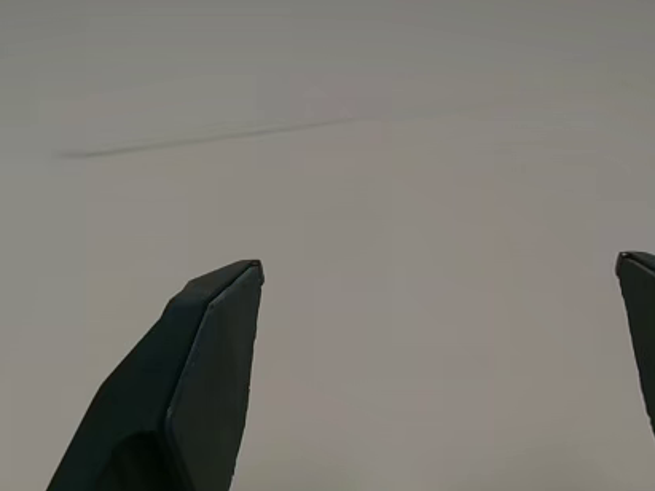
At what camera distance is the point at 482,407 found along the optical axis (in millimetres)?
223

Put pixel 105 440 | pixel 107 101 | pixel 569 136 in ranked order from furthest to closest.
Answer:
1. pixel 107 101
2. pixel 569 136
3. pixel 105 440

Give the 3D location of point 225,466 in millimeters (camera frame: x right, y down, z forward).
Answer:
(-16, 35, 101)

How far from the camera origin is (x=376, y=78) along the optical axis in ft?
1.668

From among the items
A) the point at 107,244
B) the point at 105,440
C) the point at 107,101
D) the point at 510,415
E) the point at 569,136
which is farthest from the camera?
the point at 107,101

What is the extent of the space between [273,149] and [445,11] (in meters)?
0.345

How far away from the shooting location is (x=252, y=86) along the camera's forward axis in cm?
51.0

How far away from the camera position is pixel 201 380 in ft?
0.309

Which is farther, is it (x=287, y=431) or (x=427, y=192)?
(x=427, y=192)

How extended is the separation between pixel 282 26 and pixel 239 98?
0.194 metres

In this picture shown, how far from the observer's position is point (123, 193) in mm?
376

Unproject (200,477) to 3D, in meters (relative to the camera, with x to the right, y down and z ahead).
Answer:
(-0.018, 0.033, 0.089)

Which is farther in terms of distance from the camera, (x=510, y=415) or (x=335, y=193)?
(x=335, y=193)

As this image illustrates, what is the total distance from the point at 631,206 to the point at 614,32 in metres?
0.324

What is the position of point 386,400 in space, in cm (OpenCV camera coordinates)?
(2.2, 5.7, 22.9)

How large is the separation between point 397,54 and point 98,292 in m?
0.364

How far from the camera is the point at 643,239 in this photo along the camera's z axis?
0.300m

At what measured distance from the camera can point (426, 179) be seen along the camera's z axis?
366 millimetres

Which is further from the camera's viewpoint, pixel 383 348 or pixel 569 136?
pixel 569 136

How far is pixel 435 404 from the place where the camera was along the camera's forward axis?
22.5 cm

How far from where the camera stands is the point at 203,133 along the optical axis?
1.449 feet

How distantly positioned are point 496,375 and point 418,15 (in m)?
0.515

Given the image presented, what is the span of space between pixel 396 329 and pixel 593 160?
198 millimetres
